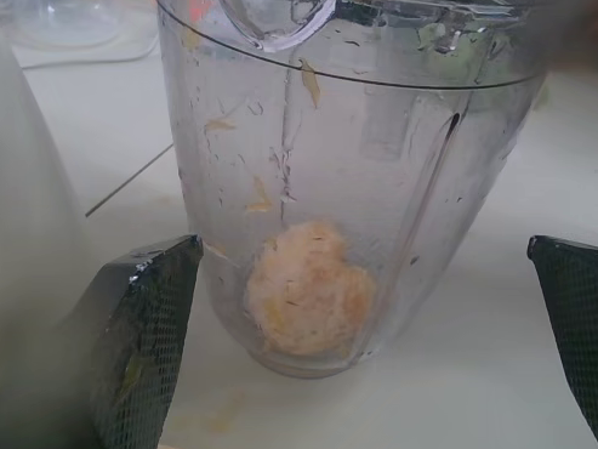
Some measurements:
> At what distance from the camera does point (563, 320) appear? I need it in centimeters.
8.6 cm
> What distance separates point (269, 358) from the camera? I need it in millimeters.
209 mm
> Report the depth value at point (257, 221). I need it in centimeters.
14.7 cm
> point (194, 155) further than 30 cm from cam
No
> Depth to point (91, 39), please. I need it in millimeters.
468 mm
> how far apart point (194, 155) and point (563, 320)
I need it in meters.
0.107 m
